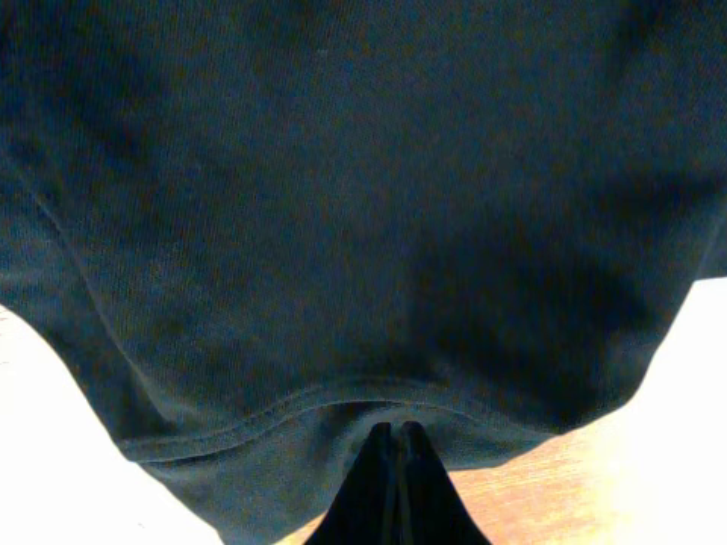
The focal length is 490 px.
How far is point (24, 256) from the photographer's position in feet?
0.509

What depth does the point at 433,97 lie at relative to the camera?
132 mm

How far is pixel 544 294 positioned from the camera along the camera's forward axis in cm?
14.5

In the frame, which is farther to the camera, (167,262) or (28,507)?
(28,507)

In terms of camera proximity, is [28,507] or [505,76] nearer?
[505,76]

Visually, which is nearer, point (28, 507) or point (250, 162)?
point (250, 162)

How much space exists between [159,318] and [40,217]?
45mm

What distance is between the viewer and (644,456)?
224 mm

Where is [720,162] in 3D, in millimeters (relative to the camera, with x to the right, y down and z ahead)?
(98, -30, 127)

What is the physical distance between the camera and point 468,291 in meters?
0.152

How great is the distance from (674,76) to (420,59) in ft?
0.221

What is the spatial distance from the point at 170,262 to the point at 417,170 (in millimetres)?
75

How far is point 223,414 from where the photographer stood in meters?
0.152

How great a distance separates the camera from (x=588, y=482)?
0.767ft

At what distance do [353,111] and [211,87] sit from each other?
0.122 ft

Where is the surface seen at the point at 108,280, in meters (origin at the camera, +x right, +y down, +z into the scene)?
(-0.070, 0.002, 0.141)

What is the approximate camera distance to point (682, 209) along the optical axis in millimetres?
131

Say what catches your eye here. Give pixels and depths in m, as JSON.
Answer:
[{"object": "black soft-fabric garment", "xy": [370, 197], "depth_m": 0.146}]
